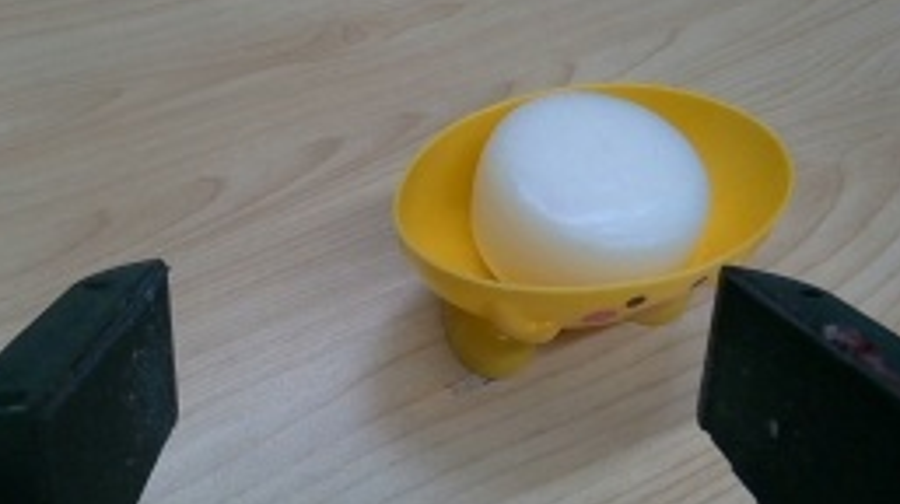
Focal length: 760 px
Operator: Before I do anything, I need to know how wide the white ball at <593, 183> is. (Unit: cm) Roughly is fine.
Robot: 6 centimetres.
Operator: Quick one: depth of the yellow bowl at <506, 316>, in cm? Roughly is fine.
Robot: 20 centimetres.
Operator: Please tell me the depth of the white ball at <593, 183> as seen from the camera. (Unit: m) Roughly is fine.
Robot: 0.21 metres.
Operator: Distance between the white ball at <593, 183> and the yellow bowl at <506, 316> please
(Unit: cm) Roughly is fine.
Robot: 4 centimetres.
